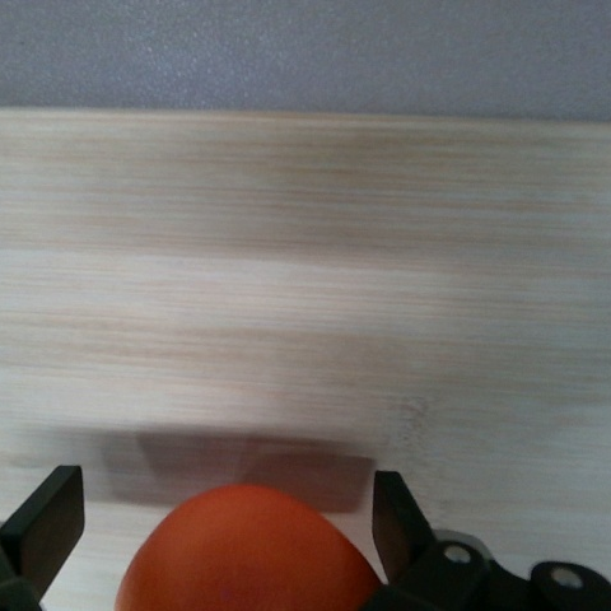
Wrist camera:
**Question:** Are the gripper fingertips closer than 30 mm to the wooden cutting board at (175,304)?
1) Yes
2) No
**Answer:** 2

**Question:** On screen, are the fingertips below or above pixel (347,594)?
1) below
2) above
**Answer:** 2

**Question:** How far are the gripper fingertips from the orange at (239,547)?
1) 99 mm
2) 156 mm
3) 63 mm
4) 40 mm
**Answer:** 4

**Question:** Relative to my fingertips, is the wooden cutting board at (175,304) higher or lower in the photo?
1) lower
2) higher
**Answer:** 2

